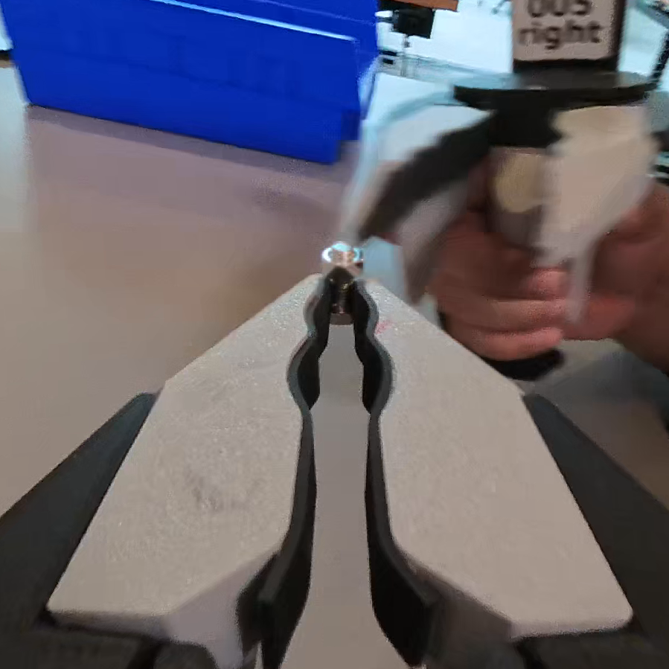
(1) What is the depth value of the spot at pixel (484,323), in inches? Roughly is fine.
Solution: 10 in.
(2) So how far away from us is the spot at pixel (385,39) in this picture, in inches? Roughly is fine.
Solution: 149 in.
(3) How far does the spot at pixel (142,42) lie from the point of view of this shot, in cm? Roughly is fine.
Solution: 46 cm.
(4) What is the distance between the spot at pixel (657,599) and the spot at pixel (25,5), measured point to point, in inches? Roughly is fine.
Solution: 21 in.
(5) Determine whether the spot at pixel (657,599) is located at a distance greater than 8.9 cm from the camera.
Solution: No.
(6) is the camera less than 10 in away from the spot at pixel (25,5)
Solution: No.
